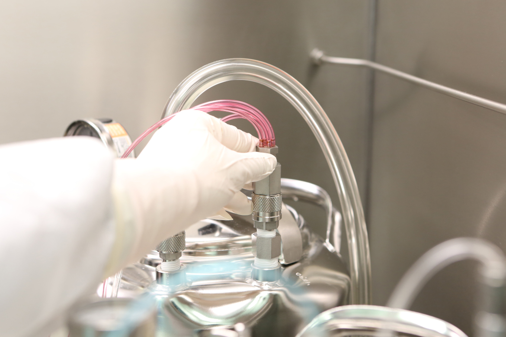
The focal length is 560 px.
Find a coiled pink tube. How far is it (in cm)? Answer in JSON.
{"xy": [225, 107], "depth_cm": 57.6}
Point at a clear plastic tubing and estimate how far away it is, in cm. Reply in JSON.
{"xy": [321, 136], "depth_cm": 61.4}
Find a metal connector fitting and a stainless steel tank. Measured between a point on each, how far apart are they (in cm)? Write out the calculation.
Metal connector fitting: at (267, 207), depth ~ 55.3 cm
Stainless steel tank: at (234, 282), depth ~ 56.1 cm
Gap in the image plane ~ 8.2 cm
Depth gap = 56.1 - 55.3 = 0.8 cm
Total distance = sqrt(gap in the image plane**2 + depth gap**2) = sqrt(8.2**2 + 0.8**2) = 8.2 cm
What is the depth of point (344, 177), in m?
0.63
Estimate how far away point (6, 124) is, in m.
0.81
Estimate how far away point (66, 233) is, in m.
0.38
